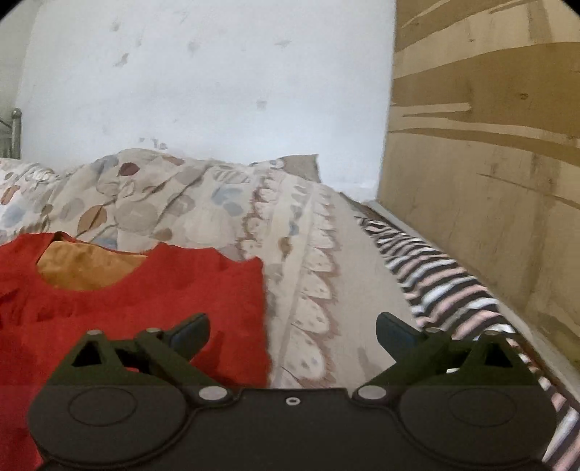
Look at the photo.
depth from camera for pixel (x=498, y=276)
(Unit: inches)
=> It's roughly 20.1in from the lens.
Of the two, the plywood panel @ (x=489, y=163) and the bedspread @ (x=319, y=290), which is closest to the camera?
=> Closer: the bedspread
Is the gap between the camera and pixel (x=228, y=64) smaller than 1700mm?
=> yep
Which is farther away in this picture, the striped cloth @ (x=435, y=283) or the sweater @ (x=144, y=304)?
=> The striped cloth, it's more distant.
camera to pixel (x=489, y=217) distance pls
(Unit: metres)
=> Roughly 0.553m from the viewpoint.
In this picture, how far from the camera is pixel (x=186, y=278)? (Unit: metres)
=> 0.261m from the camera.
